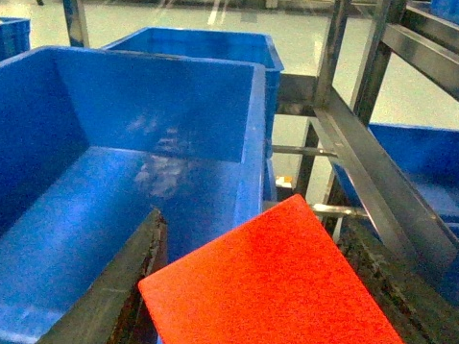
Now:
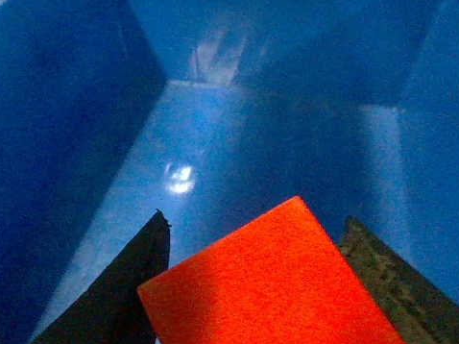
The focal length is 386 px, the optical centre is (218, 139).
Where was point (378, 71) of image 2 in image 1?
[224, 136]
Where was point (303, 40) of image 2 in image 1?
[178, 116]
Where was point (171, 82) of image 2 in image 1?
[93, 146]
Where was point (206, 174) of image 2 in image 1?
[107, 194]
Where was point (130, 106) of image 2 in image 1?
[59, 159]
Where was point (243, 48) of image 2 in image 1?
[140, 122]
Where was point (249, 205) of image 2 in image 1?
[133, 209]
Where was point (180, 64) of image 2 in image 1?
[99, 133]
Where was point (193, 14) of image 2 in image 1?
[108, 99]
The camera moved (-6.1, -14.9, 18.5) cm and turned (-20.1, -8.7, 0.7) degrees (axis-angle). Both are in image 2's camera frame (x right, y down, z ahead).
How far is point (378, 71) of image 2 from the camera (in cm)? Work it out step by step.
In image 1: (224, 136)
Lens distortion: small
Corrected for the turn = (224, 136) rotated by (20.1, 8.7, -0.7) degrees = (285, -8)
Parallax in x = 285 - 378 = -93 px
Pixels from centre = 285 - 218 = 67 px
Depth = (focal length × move right - pixels from centre × move ahead) / parallax = (386 × (-6.1) - 67 × 18.5) / (-93) = (-2354.6 - 1239.5) / (-93) = -3594.1 / (-93) = 38.6 cm
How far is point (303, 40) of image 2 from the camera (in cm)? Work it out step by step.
In image 1: (178, 116)
Lens distortion: small
Corrected for the turn = (178, 116) rotated by (20.1, 8.7, -0.7) degrees = (235, -29)
Parallax in y = -29 - 40 = -69 px
Pixels from centre = -29 - 139 = -168 px
Depth = (focal length × move down - pixels from centre × move ahead) / parallax = (386 × (-14.9) - (-168) × 18.5) / (-69) = (-5751.4 - (-3108)) / (-69) = -2643.4 / (-69) = 38.3 cm
